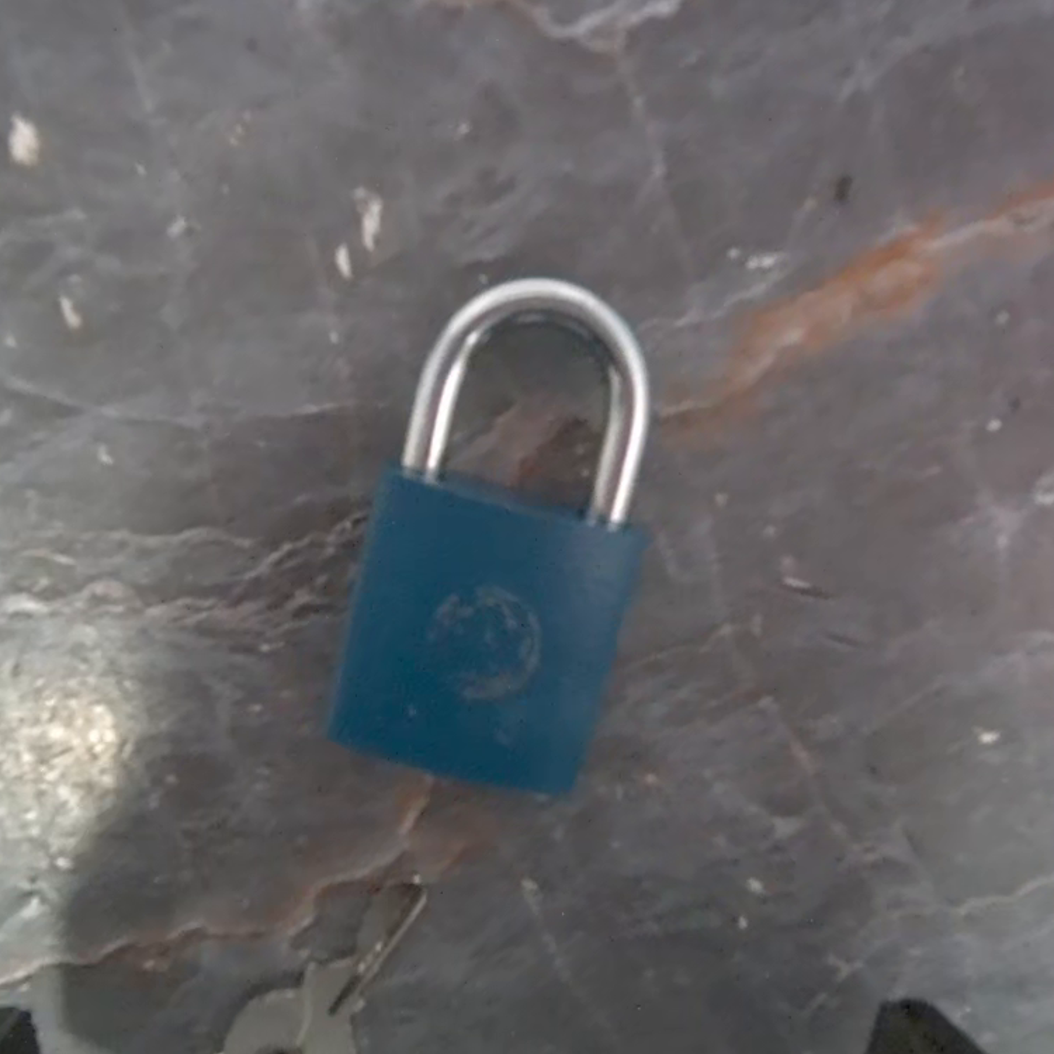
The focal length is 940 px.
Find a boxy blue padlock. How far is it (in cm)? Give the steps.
Pixel: (491, 631)
Edge pixels: (441, 776), (576, 284)
Apparent size = sqrt((576 - 441)**2 + (776 - 284)**2) = 510 px
True size ~ 4.3 cm
Distance = focal length * true size / apparent size = 940 * 4.3 / 510 = 7.9 cm
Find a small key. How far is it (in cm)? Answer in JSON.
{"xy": [301, 1043], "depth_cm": 10.5}
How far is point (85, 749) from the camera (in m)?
0.098
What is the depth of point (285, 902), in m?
0.101
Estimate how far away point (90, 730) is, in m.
0.098
